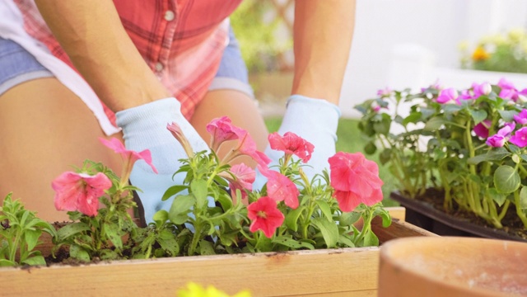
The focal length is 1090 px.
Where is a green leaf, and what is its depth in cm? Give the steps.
Pixel: (489, 157)
Edge pixels: (468, 161), (510, 153)
Apparent span = √((510 − 468)² + (161 − 153)²) = 43 px
Real span ≈ 6.5 cm
Distance from the camera = focal length × real span ÷ apparent span = 1090 × 6.5 ÷ 43 = 164.8 cm
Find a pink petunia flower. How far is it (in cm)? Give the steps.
Pixel: (354, 180)
Edge pixels: (338, 153), (370, 205)
Apparent span = √((370 − 338)² + (205 − 153)²) = 61 px
Real span ≈ 7.2 cm
Distance from the camera = focal length × real span ÷ apparent span = 1090 × 7.2 ÷ 61 = 128.7 cm
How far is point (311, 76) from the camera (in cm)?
171.3
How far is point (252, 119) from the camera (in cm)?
185.7
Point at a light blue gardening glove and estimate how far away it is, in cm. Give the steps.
Pixel: (160, 147)
Edge pixels: (151, 219), (156, 101)
Apparent span = √((156 − 151)² + (219 − 101)²) = 118 px
Real span ≈ 16.2 cm
Distance from the camera = focal length × real span ÷ apparent span = 1090 × 16.2 ÷ 118 = 149.6 cm
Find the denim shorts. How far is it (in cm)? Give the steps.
Pixel: (232, 70)
Edge pixels: (230, 27), (233, 89)
Apparent span = √((233 − 230)² + (89 − 27)²) = 62 px
Real span ≈ 11.2 cm
Distance from the camera = focal length × real span ÷ apparent span = 1090 × 11.2 ÷ 62 = 196.9 cm
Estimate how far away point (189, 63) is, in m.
1.913
